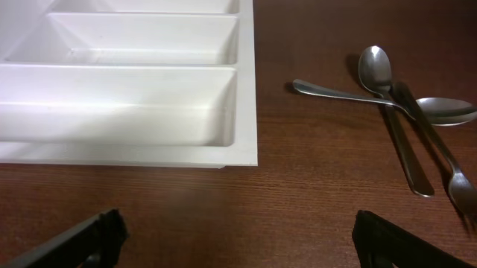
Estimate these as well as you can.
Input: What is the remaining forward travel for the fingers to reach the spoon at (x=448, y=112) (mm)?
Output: 184 millimeters.
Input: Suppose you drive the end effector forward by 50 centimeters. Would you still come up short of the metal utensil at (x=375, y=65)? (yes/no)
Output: No.
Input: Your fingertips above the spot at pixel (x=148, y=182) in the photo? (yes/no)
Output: No.
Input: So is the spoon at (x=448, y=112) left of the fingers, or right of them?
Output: Right.
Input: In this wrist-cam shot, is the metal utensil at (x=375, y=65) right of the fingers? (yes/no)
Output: Yes.
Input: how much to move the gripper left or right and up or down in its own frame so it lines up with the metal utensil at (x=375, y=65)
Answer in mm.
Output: 165 millimeters to the right and 25 millimeters up.
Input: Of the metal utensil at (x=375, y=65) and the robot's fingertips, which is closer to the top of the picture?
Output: The metal utensil at (x=375, y=65).
